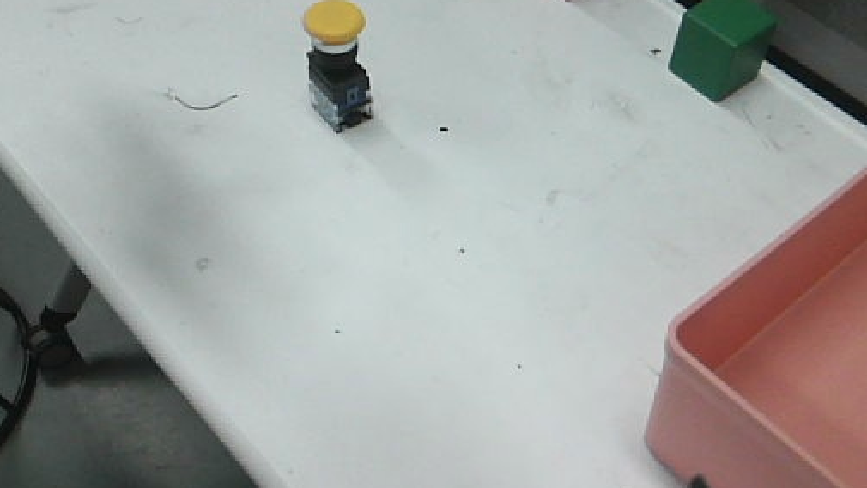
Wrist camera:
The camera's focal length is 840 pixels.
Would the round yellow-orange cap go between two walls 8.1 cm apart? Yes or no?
Yes.
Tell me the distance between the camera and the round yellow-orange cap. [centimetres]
51.7
